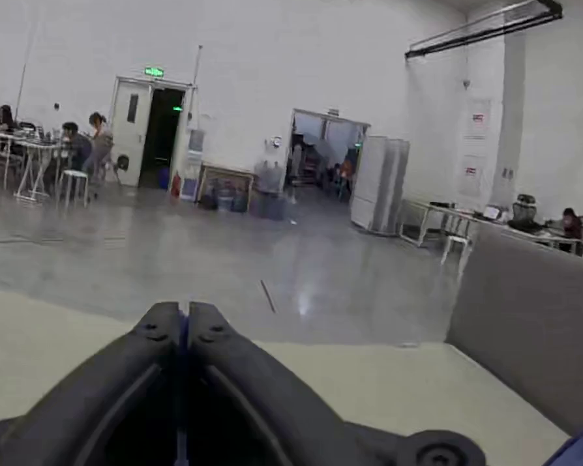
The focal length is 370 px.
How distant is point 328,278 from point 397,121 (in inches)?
206.13

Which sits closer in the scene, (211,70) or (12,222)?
(12,222)

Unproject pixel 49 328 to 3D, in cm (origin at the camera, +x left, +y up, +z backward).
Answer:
(71.7, -33.7, -96.9)

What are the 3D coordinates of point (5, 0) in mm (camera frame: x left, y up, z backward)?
(5631, 4589, -4783)

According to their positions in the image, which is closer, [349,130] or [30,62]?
[30,62]

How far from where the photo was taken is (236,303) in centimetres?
286.5

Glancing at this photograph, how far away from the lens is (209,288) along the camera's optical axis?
3.011 m

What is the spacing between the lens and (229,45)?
649.7cm

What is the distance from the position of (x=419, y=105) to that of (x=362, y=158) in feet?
6.752

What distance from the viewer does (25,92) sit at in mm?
5498

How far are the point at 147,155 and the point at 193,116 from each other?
123.5cm

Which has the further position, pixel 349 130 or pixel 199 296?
pixel 349 130

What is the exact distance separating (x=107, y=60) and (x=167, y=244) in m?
4.467

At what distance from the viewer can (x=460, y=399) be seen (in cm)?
114.3

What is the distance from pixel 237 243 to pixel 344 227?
3.307m

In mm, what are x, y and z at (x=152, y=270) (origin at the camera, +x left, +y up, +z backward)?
(1168, -357, -3051)

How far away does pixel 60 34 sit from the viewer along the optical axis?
5.421 meters

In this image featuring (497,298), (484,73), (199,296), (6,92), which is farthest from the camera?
(484,73)

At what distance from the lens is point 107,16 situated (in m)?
5.618

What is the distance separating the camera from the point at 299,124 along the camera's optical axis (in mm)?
8098

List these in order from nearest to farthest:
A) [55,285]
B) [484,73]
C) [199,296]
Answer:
[55,285]
[199,296]
[484,73]

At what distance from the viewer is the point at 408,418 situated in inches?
40.42

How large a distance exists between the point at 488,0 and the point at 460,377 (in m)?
8.815
